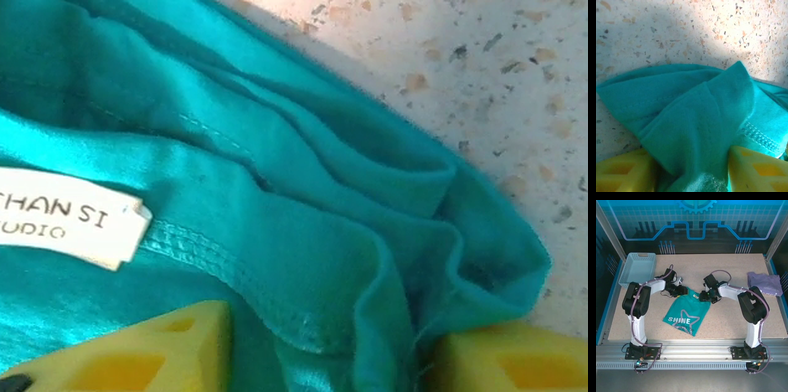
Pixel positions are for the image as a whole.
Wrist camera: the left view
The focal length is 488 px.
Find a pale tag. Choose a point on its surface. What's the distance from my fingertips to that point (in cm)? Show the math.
Where the fingertips would meet: at (325, 324), depth ≈ 9.3 cm
Pale tag: at (31, 208), depth ≈ 9.1 cm
Forward = object depth − fingertip depth = 9.1 − 9.3 = -0.2 cm
Right of the fingertips ≈ -5.5 cm
Down from the fingertips ≈ -2.3 cm
Straight-line distance = √(forward² + right² + down²) = √((-0.2)² + (-5.5)² + (-2.3)²) = 6.0 cm
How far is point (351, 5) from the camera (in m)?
0.086
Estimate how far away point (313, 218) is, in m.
0.084
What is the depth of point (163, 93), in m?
0.092
